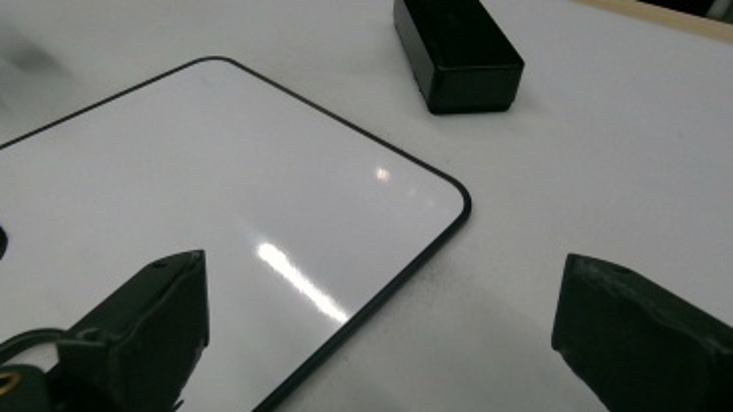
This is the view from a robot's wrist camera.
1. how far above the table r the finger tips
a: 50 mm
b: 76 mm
a
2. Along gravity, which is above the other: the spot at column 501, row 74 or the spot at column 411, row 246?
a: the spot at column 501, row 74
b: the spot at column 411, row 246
a
